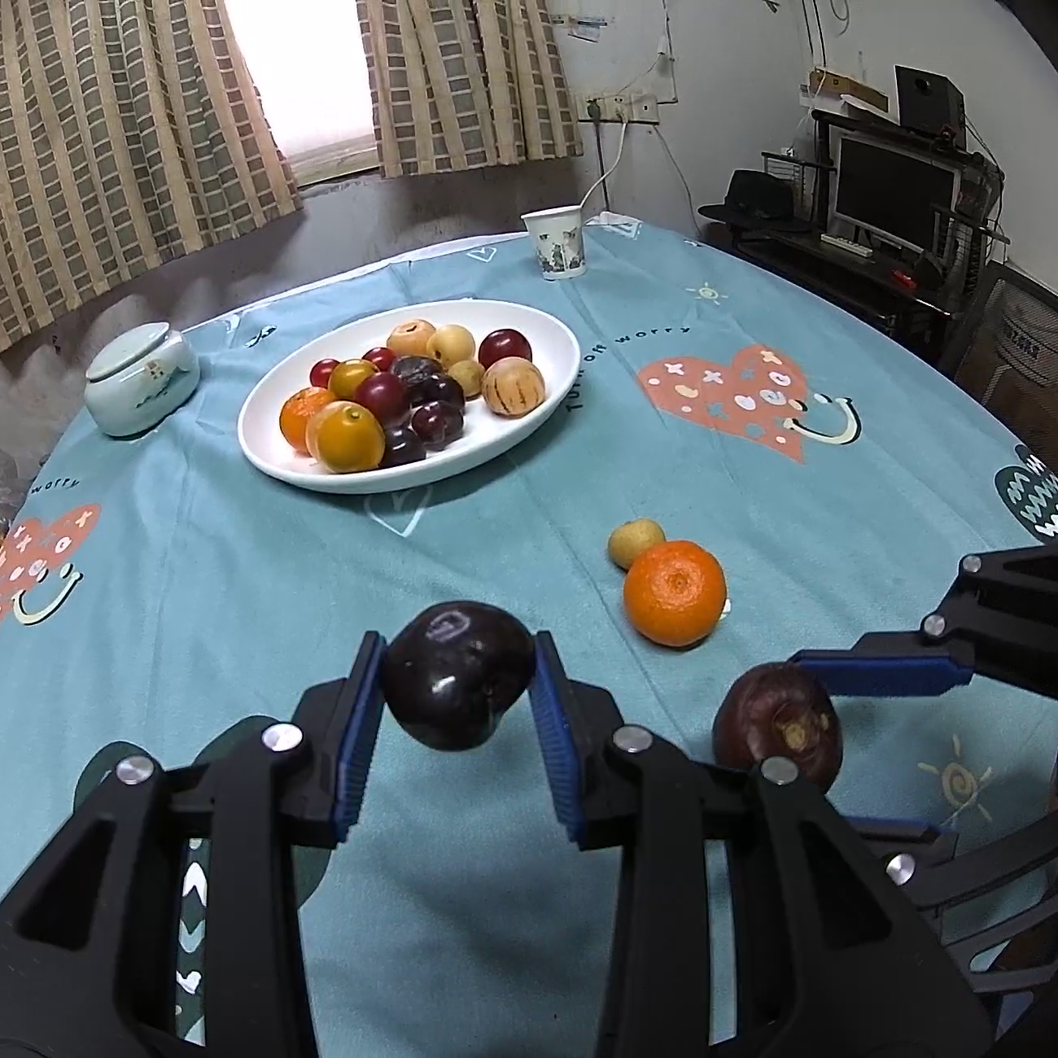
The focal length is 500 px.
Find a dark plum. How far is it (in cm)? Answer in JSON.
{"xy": [457, 697], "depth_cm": 9.8}
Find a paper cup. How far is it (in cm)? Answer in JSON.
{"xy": [555, 242], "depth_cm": 50.0}
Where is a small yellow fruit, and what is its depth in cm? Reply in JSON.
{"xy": [636, 544], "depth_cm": 21.8}
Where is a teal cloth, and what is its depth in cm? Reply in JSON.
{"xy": [212, 570], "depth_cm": 27.4}
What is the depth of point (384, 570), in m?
0.254
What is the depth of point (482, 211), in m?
1.059
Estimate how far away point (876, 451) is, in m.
0.252
